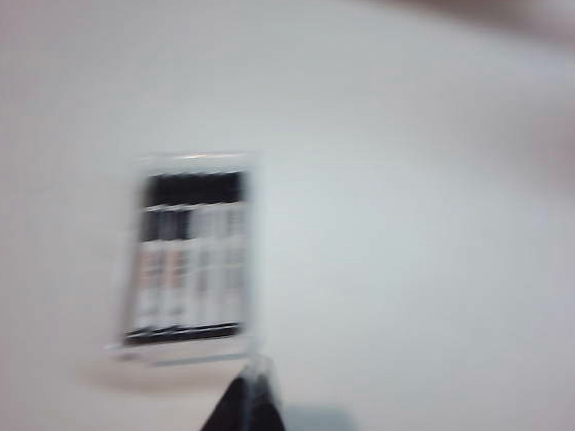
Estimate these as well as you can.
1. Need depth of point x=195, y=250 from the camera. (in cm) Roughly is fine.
37 centimeters
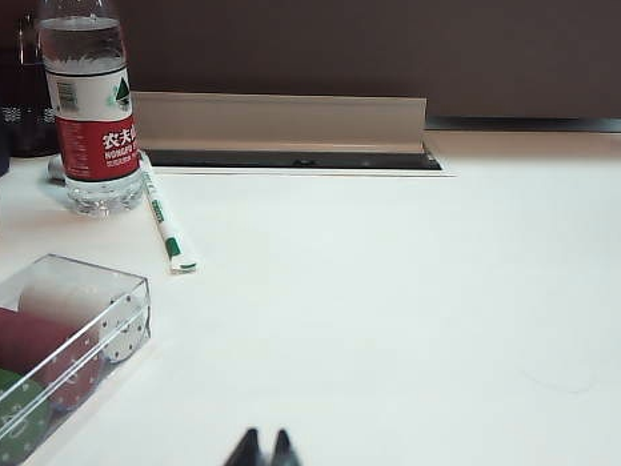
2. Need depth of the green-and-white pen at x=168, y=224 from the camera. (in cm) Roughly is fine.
51 centimeters
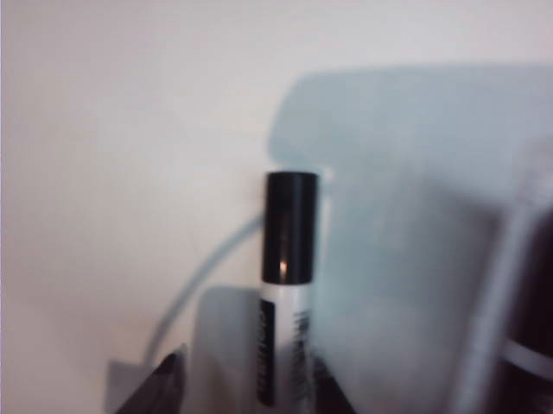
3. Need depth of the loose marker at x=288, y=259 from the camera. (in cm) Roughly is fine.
11 centimeters
